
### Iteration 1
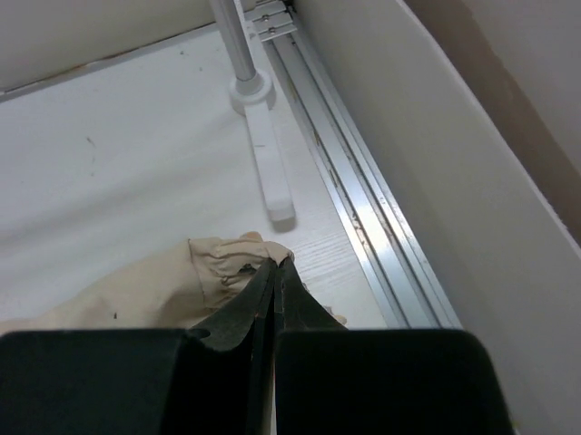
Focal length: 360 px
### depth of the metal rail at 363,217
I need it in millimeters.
About 418 millimetres


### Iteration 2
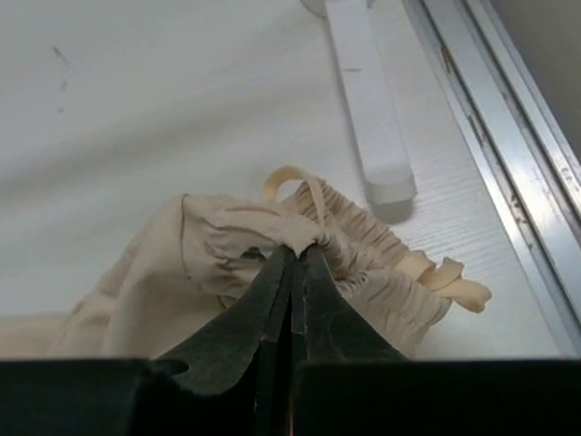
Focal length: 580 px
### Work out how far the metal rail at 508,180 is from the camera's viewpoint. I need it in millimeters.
About 385 millimetres

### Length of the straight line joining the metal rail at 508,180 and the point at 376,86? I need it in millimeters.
About 110 millimetres

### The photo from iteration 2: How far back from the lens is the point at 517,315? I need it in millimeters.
About 333 millimetres

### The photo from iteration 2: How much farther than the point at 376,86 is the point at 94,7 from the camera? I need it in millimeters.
About 85 millimetres


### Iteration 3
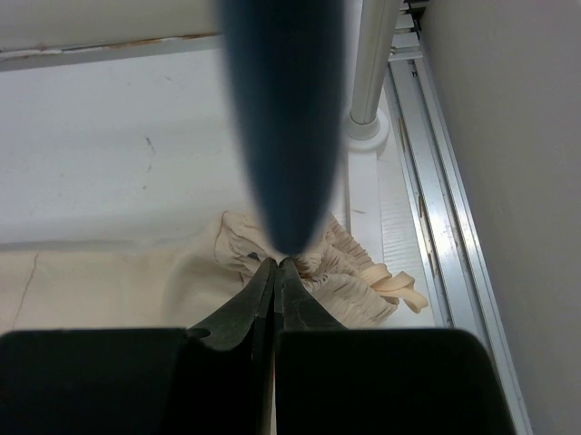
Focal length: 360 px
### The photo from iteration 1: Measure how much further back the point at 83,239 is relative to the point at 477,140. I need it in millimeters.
About 136 millimetres


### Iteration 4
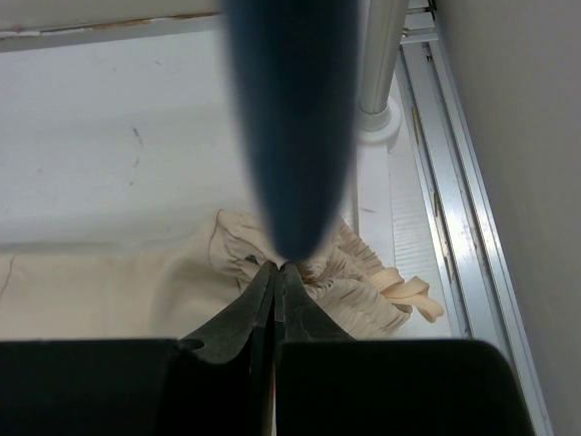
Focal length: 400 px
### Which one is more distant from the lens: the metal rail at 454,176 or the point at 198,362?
The metal rail at 454,176

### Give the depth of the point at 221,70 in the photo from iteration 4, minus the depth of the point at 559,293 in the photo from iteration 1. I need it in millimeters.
157 millimetres

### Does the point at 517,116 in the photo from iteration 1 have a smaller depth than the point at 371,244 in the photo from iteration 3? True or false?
True

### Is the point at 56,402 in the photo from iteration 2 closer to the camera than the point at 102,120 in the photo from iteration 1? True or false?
True

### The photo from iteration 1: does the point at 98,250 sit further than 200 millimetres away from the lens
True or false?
True

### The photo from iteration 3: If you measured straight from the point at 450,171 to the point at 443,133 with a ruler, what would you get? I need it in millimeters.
About 47 millimetres

